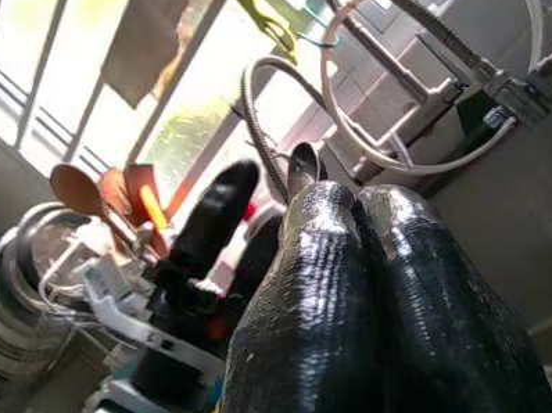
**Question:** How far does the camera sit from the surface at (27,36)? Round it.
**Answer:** About 1.05 metres.

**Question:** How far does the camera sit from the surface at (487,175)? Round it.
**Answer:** About 0.58 metres.

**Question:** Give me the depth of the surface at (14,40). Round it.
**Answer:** About 1.07 metres.

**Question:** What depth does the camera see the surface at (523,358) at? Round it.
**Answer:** About 0.06 metres.

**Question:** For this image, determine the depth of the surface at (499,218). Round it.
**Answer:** About 0.60 metres.

